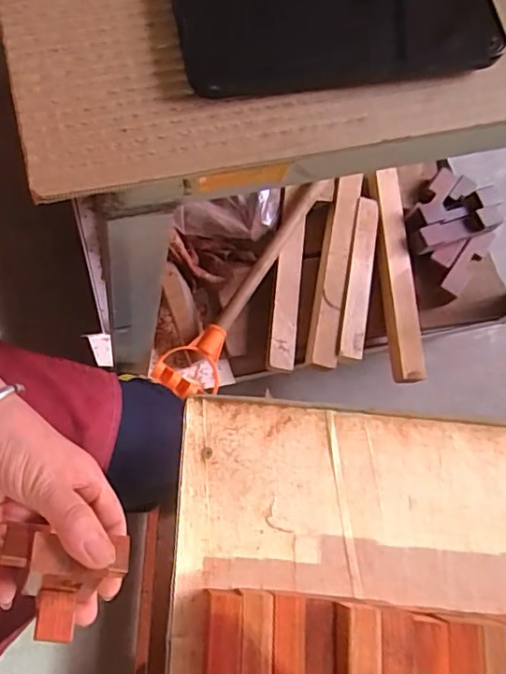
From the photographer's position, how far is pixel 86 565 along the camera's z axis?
0.305 metres

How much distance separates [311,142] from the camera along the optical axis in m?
0.295

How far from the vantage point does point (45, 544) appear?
0.308 meters

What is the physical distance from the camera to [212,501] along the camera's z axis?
1.452ft

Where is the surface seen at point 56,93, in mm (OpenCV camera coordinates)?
(-101, -124, 267)

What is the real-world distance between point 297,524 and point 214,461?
0.079 meters

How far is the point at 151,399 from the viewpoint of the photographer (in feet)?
2.015

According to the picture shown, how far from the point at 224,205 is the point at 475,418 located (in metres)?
0.565

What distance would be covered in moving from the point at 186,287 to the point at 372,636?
59.9 cm

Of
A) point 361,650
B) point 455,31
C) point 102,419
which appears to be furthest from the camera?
point 102,419

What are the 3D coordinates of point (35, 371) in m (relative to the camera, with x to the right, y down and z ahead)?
(-0.217, 0.034, 0.518)

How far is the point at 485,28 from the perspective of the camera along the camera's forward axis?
324 mm

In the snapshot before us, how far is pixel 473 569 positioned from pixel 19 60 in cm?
47.6

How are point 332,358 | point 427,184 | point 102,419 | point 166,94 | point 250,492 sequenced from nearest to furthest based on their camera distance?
point 166,94
point 250,492
point 102,419
point 332,358
point 427,184

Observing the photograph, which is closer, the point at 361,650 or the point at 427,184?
the point at 361,650

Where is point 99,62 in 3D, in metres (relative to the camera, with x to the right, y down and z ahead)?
(-0.081, -0.143, 0.278)

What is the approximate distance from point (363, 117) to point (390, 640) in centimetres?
33.2

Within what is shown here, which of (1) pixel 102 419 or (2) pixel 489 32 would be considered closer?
(2) pixel 489 32

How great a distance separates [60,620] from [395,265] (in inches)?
31.37

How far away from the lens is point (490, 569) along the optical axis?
48.2 cm

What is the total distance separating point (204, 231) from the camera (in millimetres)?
936

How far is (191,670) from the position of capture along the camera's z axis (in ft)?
1.338

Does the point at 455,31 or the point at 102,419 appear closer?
the point at 455,31
